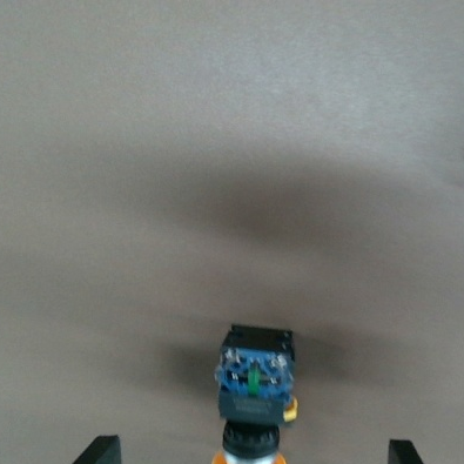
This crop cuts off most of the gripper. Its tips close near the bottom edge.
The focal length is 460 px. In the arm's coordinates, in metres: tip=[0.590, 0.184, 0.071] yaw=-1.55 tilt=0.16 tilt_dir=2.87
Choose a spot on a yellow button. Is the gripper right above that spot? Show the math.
Yellow button: at (253, 405)
Going straight down, the gripper lands at: (269, 381)
Offset right in the image ≈ -0.007 m
Offset up in the image ≈ -0.012 m
Image right, in the arm's axes = (cos(yaw), sin(yaw)) = (cos(-1.55), sin(-1.55)) = (0.021, -1.000)
Image up, in the arm's axes = (-sin(yaw), cos(yaw)) = (1.000, 0.021)
Move = offset right · image right + offset up · image up = -0.007 · (0.021, -1.000) + (-0.012) · (1.000, 0.021) = (-0.012, 0.007) m
Target = tip + move = (0.590, 0.184) + (-0.012, 0.007) = (0.578, 0.191) m
Distance to move = √((-0.012)² + 0.007²) = 0.014 m
Lined up (within 0.02 m)? 0.014 < 0.02, so yes
